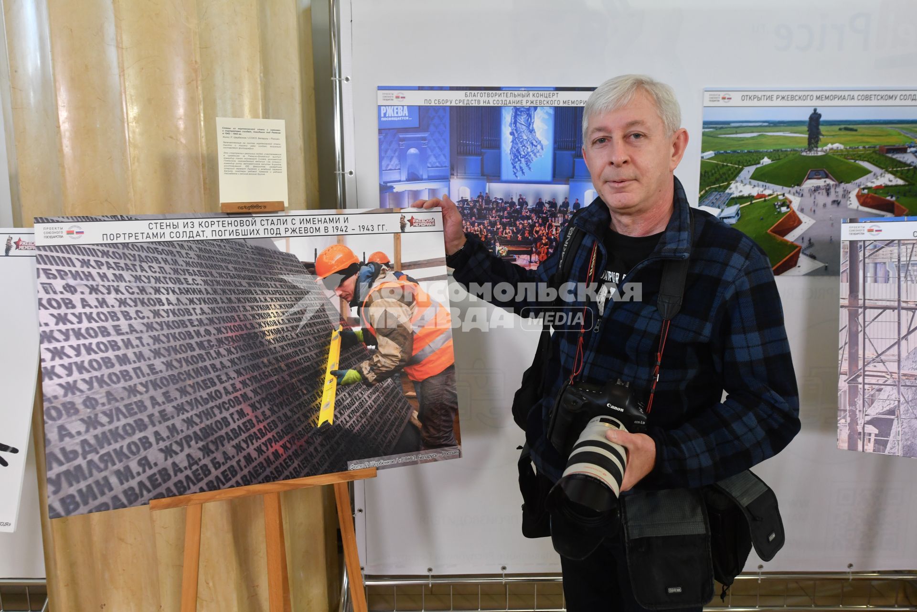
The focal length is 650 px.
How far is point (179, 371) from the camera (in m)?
1.153
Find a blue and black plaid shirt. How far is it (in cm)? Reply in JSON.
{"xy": [693, 349], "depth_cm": 111.9}
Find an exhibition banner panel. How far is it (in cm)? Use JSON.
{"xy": [238, 352], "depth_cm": 118.8}
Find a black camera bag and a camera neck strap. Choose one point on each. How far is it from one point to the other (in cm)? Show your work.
Black camera bag: pixel (742, 524), depth ≈ 111.3 cm
Camera neck strap: pixel (663, 306), depth ≈ 109.3 cm
Offset across the image ≈ 40.0 cm
Depth offset = 111.3 - 109.3 = 2.0 cm
Total distance = √(offset across the image² + depth offset²) = √(40.0² + 2.0²) = 40.0 cm
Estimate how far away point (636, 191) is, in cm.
112.4
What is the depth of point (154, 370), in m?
1.146
